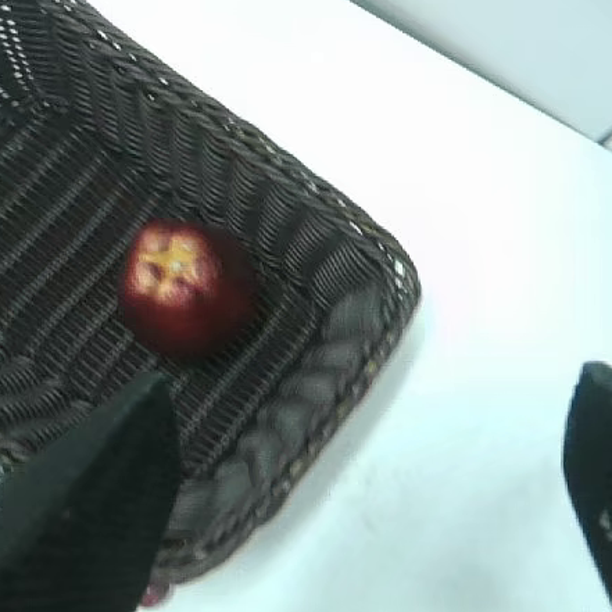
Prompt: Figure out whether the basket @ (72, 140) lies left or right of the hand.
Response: The side of the gripper that the basket @ (72, 140) is on is the left.

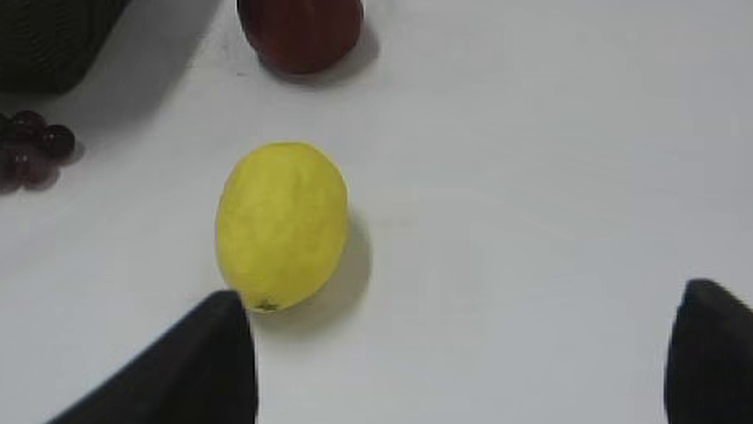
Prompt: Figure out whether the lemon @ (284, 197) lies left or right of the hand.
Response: The side of the gripper that the lemon @ (284, 197) is on is the left.

